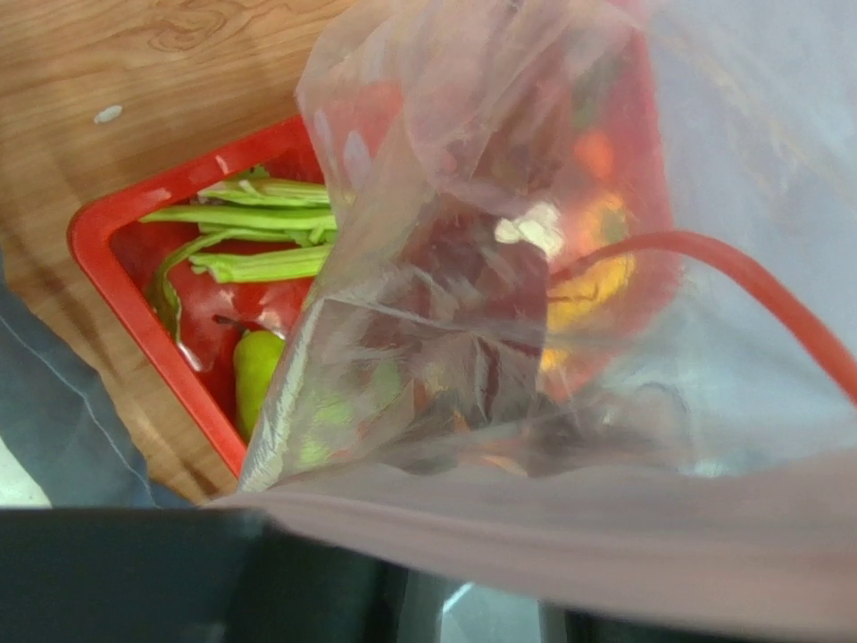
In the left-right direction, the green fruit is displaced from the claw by six inches left.
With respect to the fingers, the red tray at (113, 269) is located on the left.
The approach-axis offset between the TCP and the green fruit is six inches.
